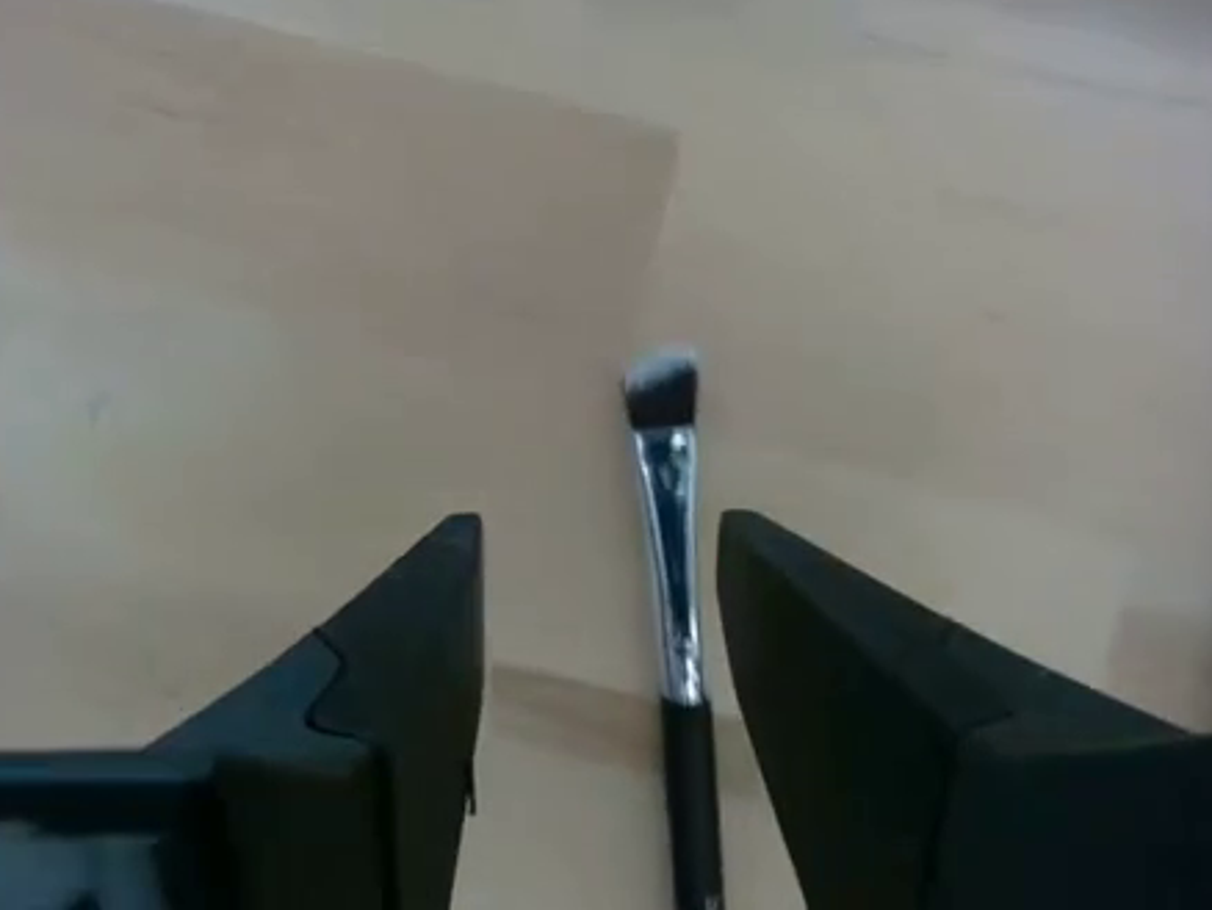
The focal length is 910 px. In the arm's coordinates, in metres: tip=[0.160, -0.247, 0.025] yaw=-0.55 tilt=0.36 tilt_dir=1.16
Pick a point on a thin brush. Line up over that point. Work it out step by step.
Thin brush: at (662, 374)
Going straight down, the gripper lands at: (609, 519)
Offset right in the image ≈ 0.009 m
Offset up in the image ≈ 0.024 m
Image right, in the arm's axes = (cos(yaw), sin(yaw)) = (cos(-0.55), sin(-0.55)) = (0.853, -0.523)
Image up, in the arm's axes = (-sin(yaw), cos(yaw)) = (0.523, 0.853)
Move = offset right · image right + offset up · image up = 0.009 · (0.853, -0.523) + 0.024 · (0.523, 0.853) = (0.020, 0.016) m
Target = tip + move = (0.160, -0.247) + (0.020, 0.016) = (0.180, -0.231) m
Length of the move = √(0.020² + 0.016²) = 0.026 m
Already lined up (within 0.02 m)? 0.026 ≥ 0.02, so no
